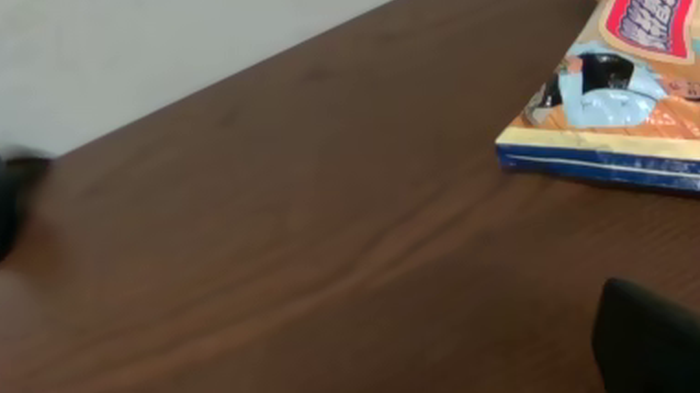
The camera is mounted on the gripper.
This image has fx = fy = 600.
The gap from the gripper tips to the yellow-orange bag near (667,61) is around 28.6cm.
